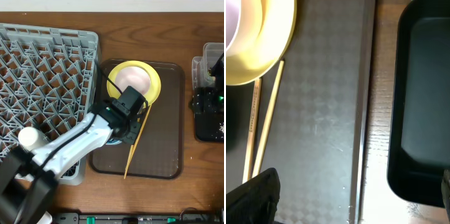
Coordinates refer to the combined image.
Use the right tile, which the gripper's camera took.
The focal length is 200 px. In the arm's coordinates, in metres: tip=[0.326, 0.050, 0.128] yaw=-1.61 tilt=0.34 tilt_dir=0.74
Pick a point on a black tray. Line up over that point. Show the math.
Black tray: at (439, 93)
Spot straight below the gripper: (387, 120)
Offset right in the image: about 0.053 m
Offset up in the image: about 0.031 m
Image right, in the arm's axes = (cos(yaw), sin(yaw)) = (cos(-1.61), sin(-1.61)) = (-0.039, -0.999)
Image up, in the arm's axes = (-sin(yaw), cos(yaw)) = (0.999, -0.039)
Move = offset right * image right + offset up * image up = 0.053 * (-0.039, -0.999) + 0.031 * (0.999, -0.039) = (0.029, -0.054) m
New position = tip + move = (0.326, 0.050) + (0.029, -0.054) = (0.355, -0.004) m
Length of the move = sqrt(0.029^2 + (-0.054)^2) = 0.061 m
Lined up to begin with (within 0.02 m)? 0.061 >= 0.02, so no
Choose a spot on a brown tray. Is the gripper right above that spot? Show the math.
Brown tray: at (321, 112)
Spot straight below the gripper: (387, 120)
Offset right in the image: about -0.078 m
Offset up in the image: about 0.005 m
Image right, in the arm's axes = (cos(yaw), sin(yaw)) = (cos(-1.61), sin(-1.61)) = (-0.039, -0.999)
Image up, in the arm's axes = (-sin(yaw), cos(yaw)) = (0.999, -0.039)
Move = offset right * image right + offset up * image up = -0.078 * (-0.039, -0.999) + 0.005 * (0.999, -0.039) = (0.008, 0.078) m
New position = tip + move = (0.326, 0.050) + (0.008, 0.078) = (0.334, 0.128) m
Length of the move = sqrt(0.008^2 + 0.078^2) = 0.078 m
Lined up (within 0.02 m)? 0.078 >= 0.02, so no
